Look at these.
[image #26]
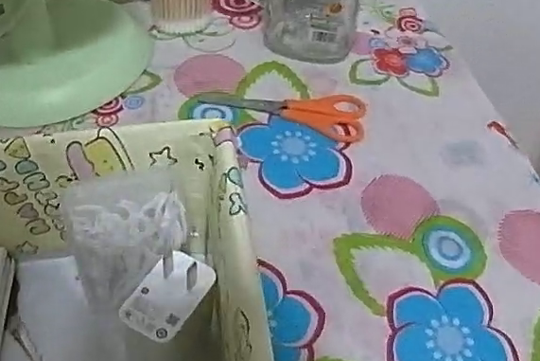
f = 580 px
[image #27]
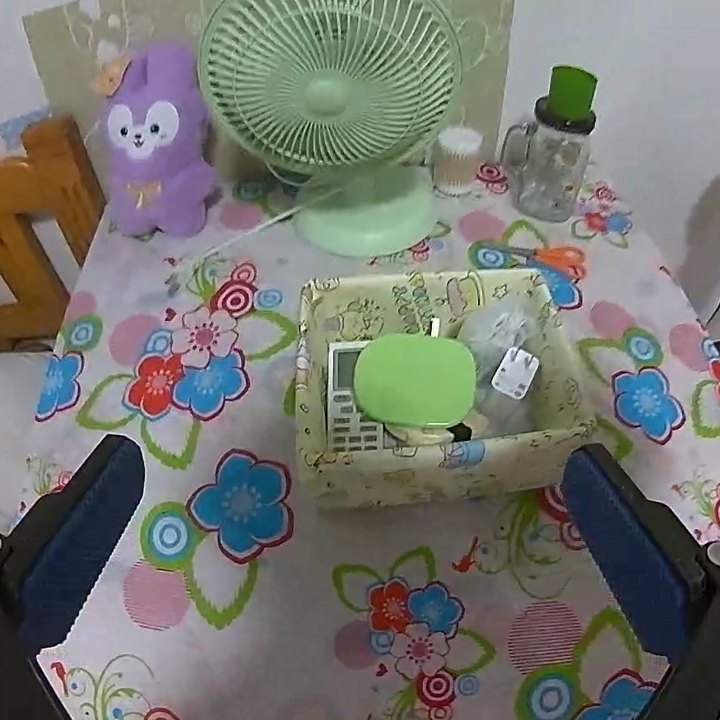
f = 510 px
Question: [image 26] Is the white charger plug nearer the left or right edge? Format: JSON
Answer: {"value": "left"}

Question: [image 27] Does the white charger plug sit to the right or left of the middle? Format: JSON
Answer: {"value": "right"}

